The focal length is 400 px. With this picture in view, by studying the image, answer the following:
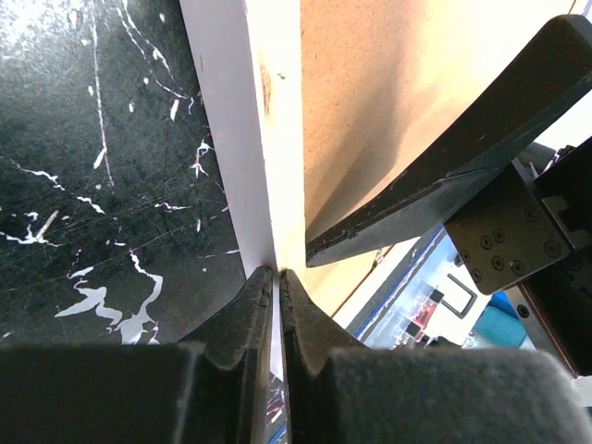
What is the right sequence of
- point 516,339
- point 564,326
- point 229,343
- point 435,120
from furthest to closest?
point 516,339
point 435,120
point 564,326
point 229,343

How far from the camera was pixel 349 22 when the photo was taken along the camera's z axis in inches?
4.64

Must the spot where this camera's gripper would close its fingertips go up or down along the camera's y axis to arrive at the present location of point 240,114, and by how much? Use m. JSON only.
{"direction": "up", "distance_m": 0.045}

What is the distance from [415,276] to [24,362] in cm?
57.5

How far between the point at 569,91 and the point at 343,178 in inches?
3.21

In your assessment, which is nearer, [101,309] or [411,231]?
[101,309]

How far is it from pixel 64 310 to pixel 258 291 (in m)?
0.05

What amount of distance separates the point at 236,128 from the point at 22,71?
46mm

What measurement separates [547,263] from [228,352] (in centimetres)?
13.3

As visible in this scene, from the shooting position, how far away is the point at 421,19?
0.15 meters

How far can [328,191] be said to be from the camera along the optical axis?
0.17m

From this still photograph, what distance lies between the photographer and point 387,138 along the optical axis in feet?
0.61

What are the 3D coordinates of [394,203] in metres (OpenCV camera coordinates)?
(0.036, -0.007, 0.150)

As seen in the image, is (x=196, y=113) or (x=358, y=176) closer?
(x=196, y=113)

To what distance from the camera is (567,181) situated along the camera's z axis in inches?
6.05

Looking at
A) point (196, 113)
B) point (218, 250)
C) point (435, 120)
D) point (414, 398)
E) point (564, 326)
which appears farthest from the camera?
point (435, 120)

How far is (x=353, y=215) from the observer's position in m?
0.16

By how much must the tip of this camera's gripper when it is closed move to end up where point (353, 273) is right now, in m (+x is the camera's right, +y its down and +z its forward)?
(0.044, 0.013, 0.104)

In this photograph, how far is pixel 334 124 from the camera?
141 mm

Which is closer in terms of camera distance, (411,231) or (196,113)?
(196,113)

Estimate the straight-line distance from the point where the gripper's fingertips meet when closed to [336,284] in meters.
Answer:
0.10

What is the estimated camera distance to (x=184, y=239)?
12.3 centimetres

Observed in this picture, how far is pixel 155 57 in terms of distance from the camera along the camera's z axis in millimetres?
85

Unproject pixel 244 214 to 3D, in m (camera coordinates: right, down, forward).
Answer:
(-0.016, -0.002, 0.127)

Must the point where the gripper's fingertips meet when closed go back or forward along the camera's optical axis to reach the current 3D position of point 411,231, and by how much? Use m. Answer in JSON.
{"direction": "forward", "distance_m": 0.030}

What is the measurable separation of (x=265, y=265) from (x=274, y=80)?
0.239ft

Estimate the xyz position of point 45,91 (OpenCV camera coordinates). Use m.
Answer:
(-0.045, -0.024, 0.070)
